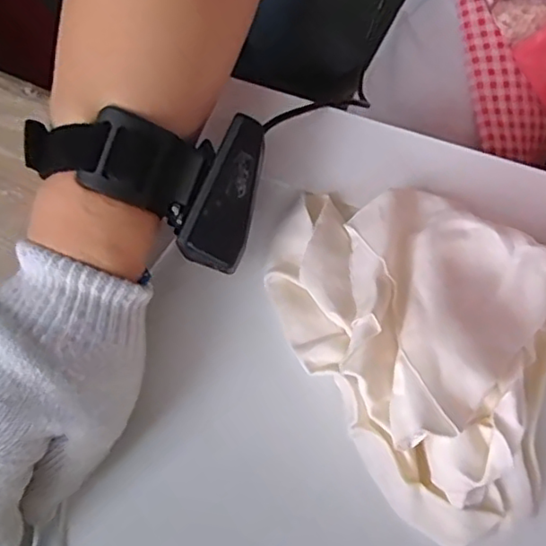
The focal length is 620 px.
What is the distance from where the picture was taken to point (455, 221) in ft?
0.97

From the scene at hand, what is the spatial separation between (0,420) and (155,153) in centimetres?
12.6

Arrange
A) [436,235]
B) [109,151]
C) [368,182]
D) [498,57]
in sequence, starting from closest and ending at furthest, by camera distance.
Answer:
1. [109,151]
2. [436,235]
3. [368,182]
4. [498,57]

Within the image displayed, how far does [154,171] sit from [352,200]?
110 mm

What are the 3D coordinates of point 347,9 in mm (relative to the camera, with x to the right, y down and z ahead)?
(117, -413, 993)

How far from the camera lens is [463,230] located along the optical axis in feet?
0.96

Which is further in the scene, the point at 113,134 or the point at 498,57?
the point at 498,57

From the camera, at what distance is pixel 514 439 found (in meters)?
0.24

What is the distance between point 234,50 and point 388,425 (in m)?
0.19

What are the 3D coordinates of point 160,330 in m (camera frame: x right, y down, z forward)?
(-0.058, 0.030, 0.324)

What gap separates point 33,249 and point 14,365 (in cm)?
5.2

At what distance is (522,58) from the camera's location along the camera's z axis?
0.42m

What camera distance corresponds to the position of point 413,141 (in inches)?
13.16

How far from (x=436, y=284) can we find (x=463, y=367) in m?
0.04

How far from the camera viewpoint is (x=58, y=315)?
26.5 centimetres

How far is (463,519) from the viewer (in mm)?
268

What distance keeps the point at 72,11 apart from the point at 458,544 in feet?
0.93

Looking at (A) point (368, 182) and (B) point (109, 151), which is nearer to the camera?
(B) point (109, 151)

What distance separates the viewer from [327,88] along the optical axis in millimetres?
1037

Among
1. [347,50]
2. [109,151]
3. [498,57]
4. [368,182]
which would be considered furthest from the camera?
[347,50]

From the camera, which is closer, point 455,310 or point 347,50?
point 455,310

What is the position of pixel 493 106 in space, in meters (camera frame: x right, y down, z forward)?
(0.148, -0.112, 0.420)

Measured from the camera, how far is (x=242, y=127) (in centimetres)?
29.5
